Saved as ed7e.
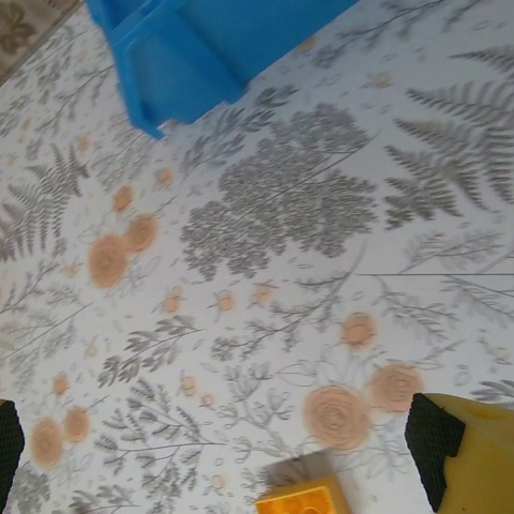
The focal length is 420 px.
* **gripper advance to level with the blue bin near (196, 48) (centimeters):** 21.8
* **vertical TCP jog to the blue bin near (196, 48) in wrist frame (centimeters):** up: 7.9
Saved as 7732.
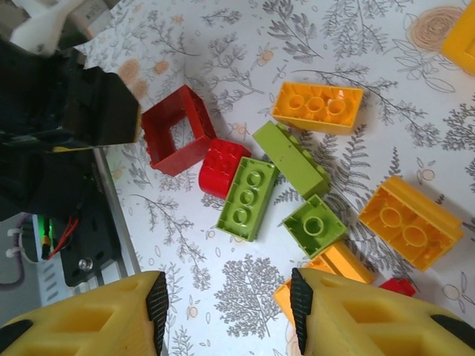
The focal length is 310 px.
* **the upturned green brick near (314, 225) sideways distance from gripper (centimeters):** right: 6.2
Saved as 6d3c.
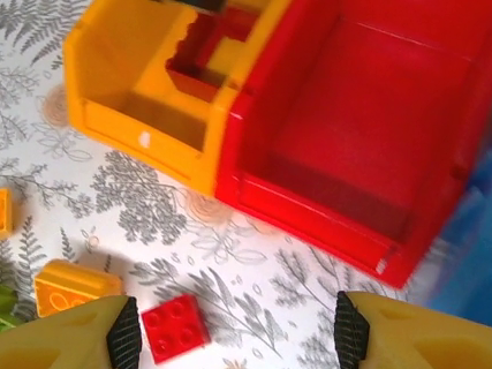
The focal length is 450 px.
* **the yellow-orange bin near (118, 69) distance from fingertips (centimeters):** 26.4
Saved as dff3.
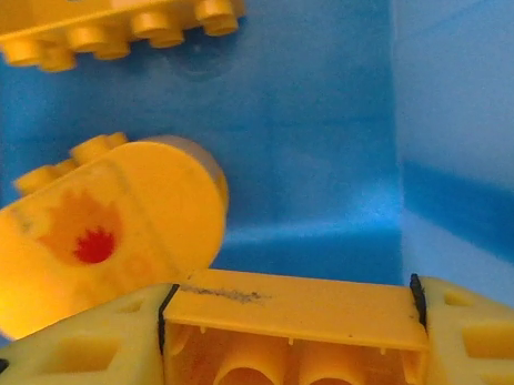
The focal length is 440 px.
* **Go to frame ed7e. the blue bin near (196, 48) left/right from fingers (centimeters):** left: 0.7
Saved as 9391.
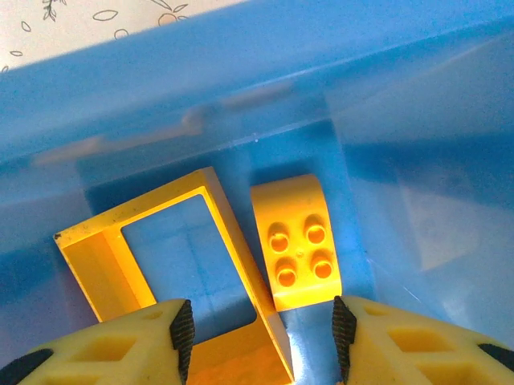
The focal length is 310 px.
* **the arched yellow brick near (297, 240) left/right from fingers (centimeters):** right: 1.6
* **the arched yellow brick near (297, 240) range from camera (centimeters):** 13.7
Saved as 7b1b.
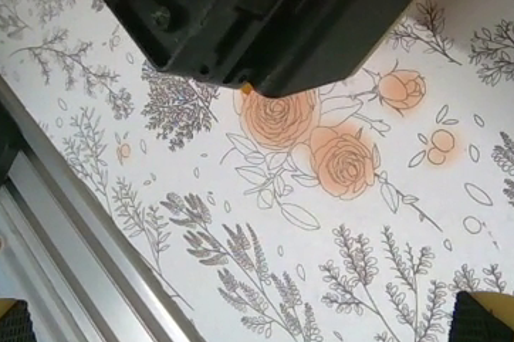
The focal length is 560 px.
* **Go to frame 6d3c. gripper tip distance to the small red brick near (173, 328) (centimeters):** 19.1
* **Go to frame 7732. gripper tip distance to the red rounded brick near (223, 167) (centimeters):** 17.0
